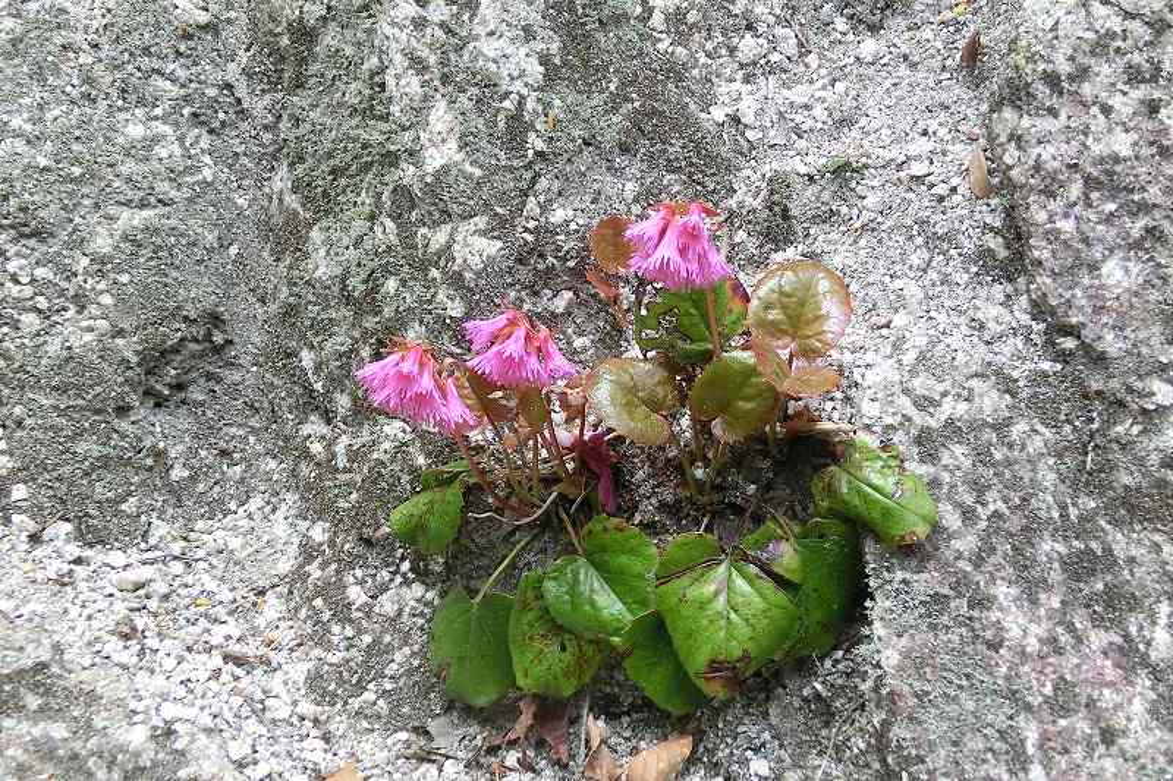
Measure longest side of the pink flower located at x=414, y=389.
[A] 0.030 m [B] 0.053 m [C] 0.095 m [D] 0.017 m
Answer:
A
